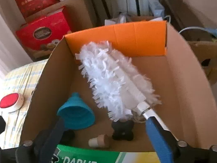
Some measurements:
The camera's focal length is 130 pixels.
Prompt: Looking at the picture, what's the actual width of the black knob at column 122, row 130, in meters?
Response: 0.031 m

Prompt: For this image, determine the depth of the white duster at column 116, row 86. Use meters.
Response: 0.199 m

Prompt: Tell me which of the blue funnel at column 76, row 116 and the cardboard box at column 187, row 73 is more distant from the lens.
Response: the blue funnel

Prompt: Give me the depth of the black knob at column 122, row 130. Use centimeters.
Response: 19.2 cm

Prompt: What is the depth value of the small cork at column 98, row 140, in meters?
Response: 0.192 m

